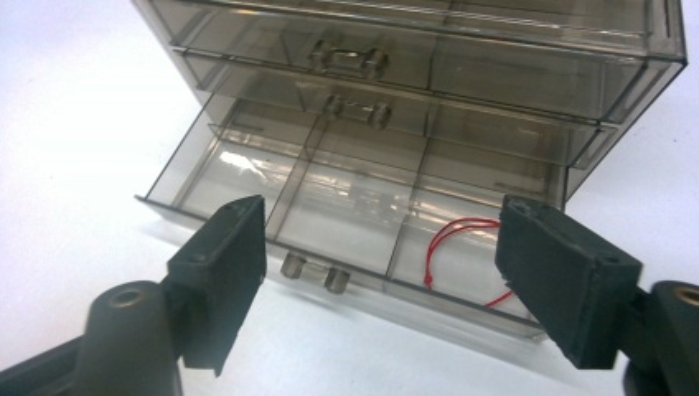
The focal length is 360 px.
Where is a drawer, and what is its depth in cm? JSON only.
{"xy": [561, 142], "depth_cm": 16.1}
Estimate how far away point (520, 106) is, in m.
0.15
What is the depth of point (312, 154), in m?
0.24
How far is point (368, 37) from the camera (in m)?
0.15
